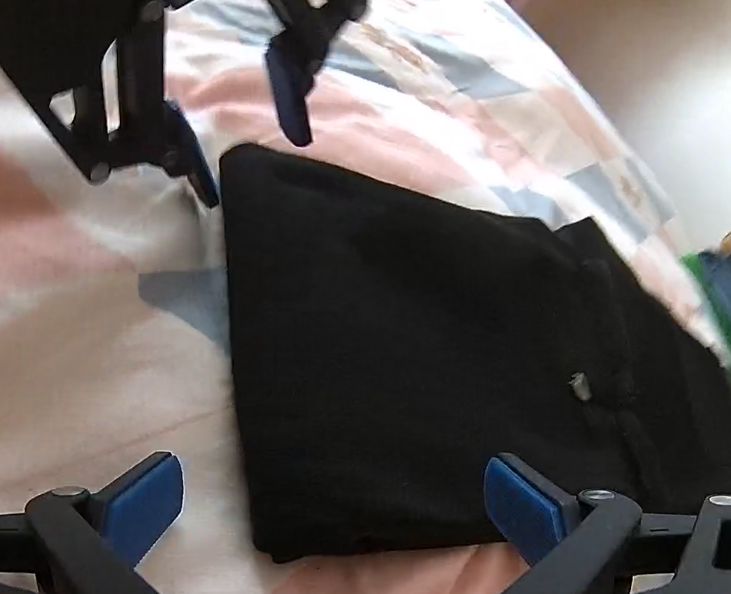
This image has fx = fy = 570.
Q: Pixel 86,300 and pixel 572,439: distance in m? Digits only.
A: 0.220
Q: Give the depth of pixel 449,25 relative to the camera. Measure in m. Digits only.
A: 0.714
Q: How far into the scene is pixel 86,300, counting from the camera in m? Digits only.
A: 0.152
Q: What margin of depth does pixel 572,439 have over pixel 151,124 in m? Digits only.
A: 0.108
